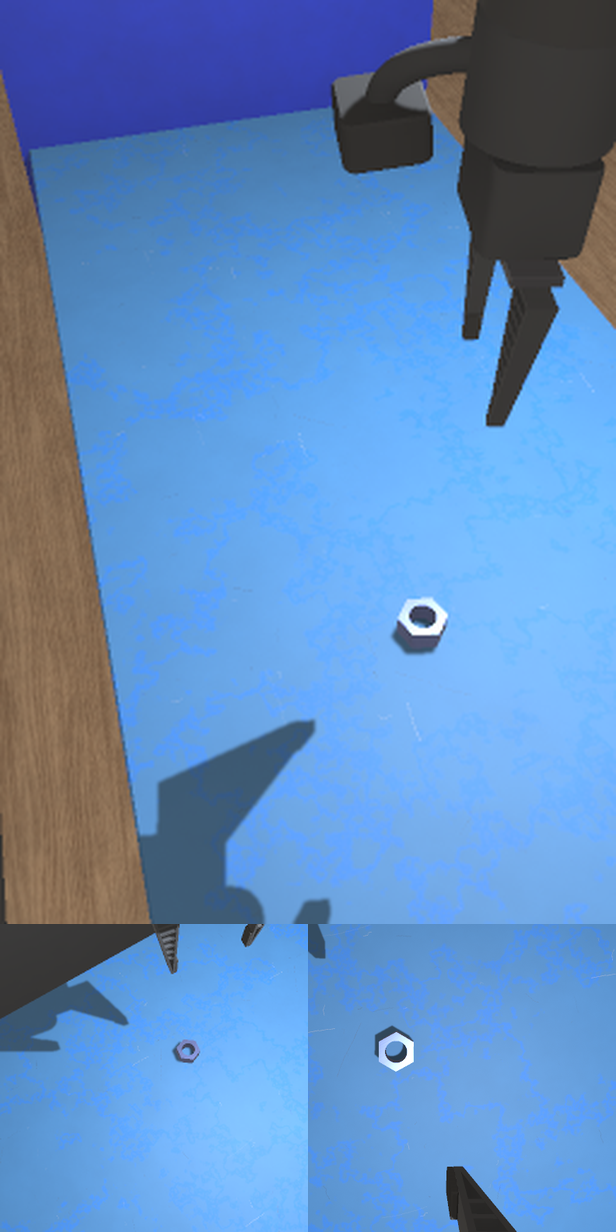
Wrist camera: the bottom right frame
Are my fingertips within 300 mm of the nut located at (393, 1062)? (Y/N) Y
